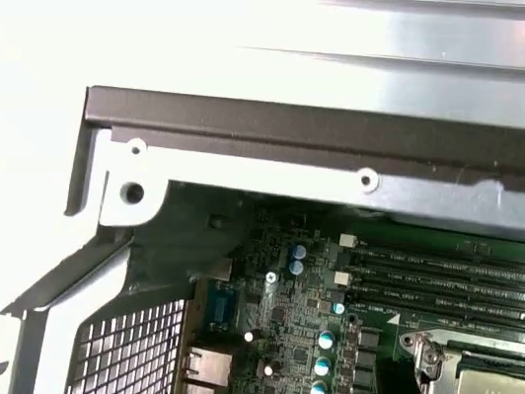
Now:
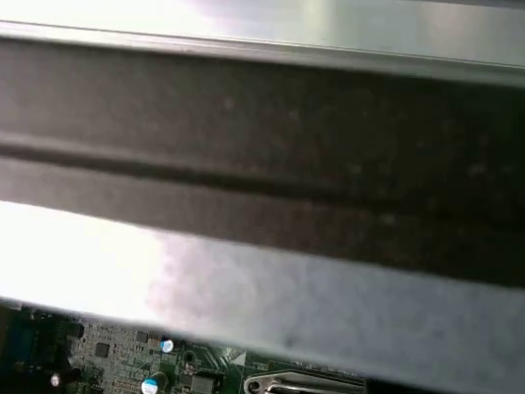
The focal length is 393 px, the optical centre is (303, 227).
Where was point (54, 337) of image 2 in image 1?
[237, 304]
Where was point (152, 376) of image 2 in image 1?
[322, 334]
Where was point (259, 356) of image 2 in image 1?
[411, 316]
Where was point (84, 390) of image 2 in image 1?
[264, 346]
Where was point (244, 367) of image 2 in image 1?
[398, 326]
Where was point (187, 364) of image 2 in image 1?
[351, 324]
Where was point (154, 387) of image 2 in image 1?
[329, 341]
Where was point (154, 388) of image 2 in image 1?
[329, 342]
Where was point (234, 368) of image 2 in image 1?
[390, 326]
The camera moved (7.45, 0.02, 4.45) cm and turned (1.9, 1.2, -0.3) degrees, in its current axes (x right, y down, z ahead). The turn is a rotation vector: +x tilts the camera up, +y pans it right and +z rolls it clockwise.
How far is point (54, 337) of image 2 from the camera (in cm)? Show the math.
In image 1: (237, 304)
Lens distortion: small
Without the rotation = (237, 304) rotated by (-1.9, -1.2, 0.3) degrees = (228, 318)
Parallax in x = 228 − 54 = 174 px
Pixels from centre = 228 − 303 = -75 px
Depth = (focal length × move right − pixels from centre × move ahead) ÷ parallax = (393 × 7.45 − (-75) × 4.45) ÷ 174 = (2927.85 − (-333.75)) ÷ 174 = 3261.6 ÷ 174 = 18.7 cm
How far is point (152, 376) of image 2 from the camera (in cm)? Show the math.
In image 1: (322, 334)
Lens distortion: small
Without the rotation = (322, 334) rotated by (-1.9, -1.2, 0.3) degrees = (313, 348)
Parallax in x = 313 − 152 = 161 px
Pixels from centre = 313 − 303 = 10 px
Depth = (focal length × move right − pixels from centre × move ahead) ÷ parallax = (393 × 7.45 − 10 × 4.45) ÷ 161 = (2927.85 − 44.5) ÷ 161 = 2883.35 ÷ 161 = 17.9 cm
